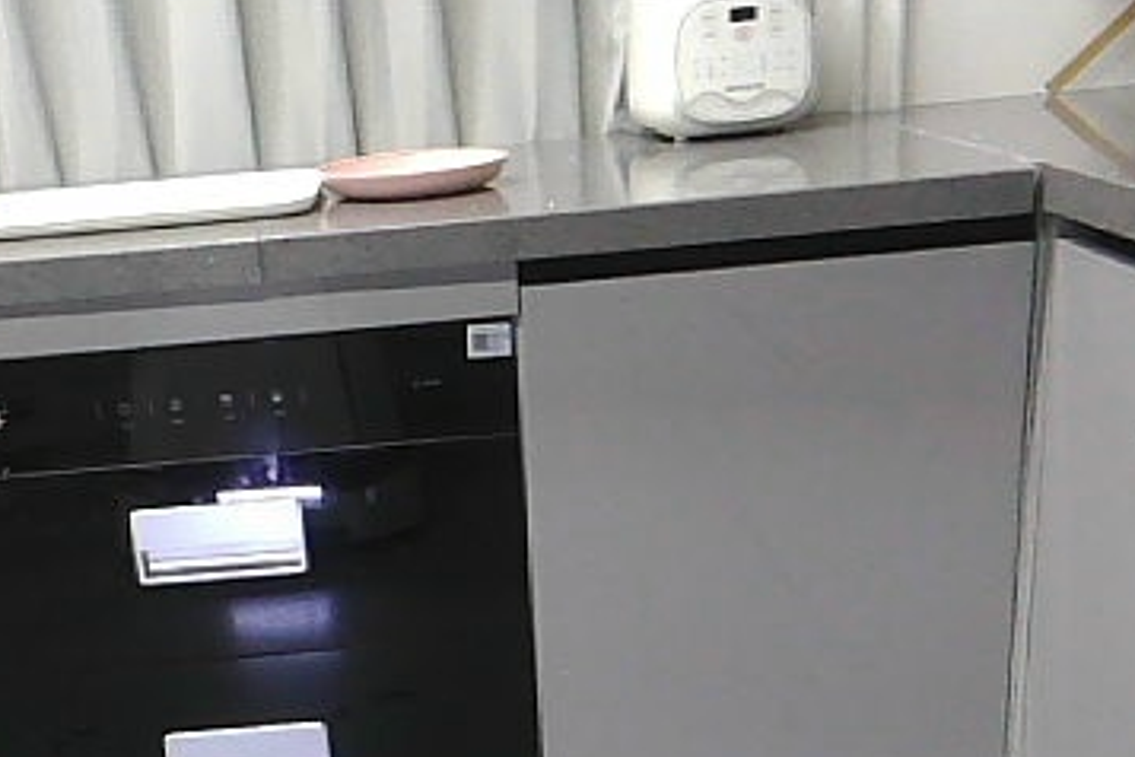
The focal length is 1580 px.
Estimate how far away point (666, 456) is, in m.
1.474
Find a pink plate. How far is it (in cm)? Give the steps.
Location: (392, 173)
Edges: (325, 179), (500, 170)
Apparent size = sqrt((500 - 325)^2 + (179 - 170)^2) = 175 px
Real size ≈ 17.1 cm
Distance = focal length * real size / apparent size = 1580 * 17.1 / 175 = 154.4 cm
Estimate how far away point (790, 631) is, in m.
1.544
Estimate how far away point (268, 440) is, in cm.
147.0
